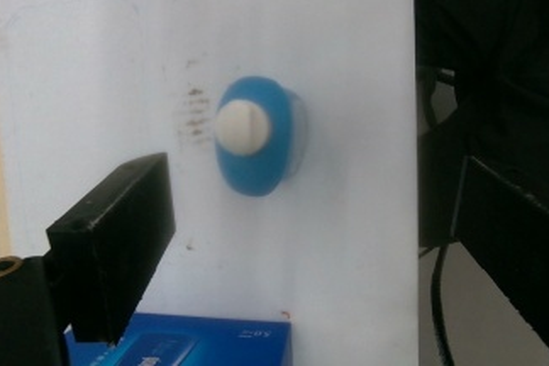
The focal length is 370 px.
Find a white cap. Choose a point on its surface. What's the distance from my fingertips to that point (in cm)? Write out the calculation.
Where the fingertips would meet: pixel (307, 187), depth ≈ 11.4 cm
White cap: pixel (243, 119), depth ≈ 21.2 cm
Forward = object depth − fingertip depth = 21.2 − 11.4 = 9.8 cm
Right of the fingertips ≈ -2.9 cm
Down from the fingertips ≈ -3.3 cm
Distance = √(forward² + right² + down²) = √(9.8² + (-2.9)² + (-3.3)²) = 10.7 cm
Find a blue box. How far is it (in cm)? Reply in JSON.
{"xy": [166, 339], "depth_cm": 39.1}
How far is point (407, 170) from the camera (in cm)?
39.0
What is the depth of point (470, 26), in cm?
46.6
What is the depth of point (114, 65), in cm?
43.0
